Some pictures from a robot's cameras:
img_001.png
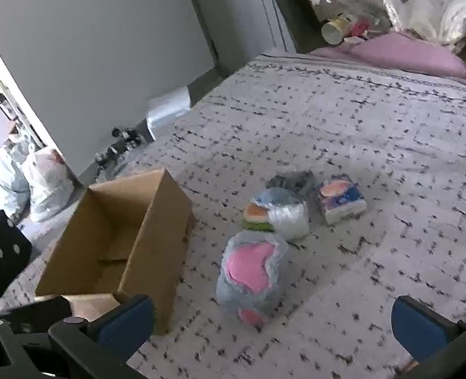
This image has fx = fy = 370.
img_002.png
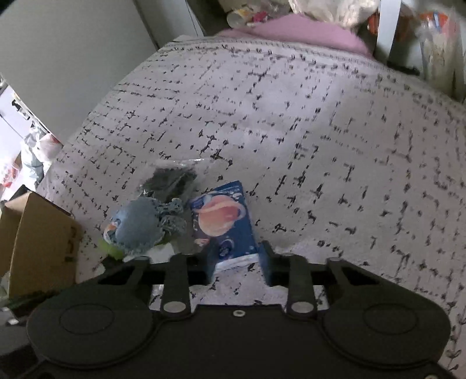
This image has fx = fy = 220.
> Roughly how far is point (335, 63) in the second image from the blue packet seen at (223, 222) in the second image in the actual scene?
About 28.2 centimetres, straight-line.
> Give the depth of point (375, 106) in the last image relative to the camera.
20.8 centimetres or so.
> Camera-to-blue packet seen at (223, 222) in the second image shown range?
About 15.8 centimetres.
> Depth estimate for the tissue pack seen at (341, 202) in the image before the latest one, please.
It's about 41.2 centimetres away.
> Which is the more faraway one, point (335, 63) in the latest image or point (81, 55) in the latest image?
Point (81, 55) in the latest image is further away.
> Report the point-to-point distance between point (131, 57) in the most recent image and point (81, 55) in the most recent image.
My estimate is 35.7 centimetres.
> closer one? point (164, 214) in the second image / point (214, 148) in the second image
Closer: point (164, 214) in the second image
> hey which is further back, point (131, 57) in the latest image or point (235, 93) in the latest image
The more distant is point (131, 57) in the latest image.
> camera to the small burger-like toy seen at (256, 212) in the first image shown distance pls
I'd say 44.2 centimetres.
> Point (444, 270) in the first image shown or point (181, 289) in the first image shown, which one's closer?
Point (444, 270) in the first image shown is closest.
